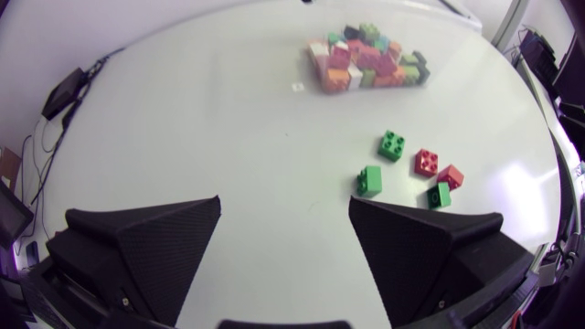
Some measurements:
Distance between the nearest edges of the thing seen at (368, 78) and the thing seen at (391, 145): 9 cm
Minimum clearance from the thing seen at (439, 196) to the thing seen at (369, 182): 9 cm
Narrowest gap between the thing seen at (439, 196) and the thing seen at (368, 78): 18 cm
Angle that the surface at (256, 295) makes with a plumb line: 90 degrees
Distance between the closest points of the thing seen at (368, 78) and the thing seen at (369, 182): 14 cm
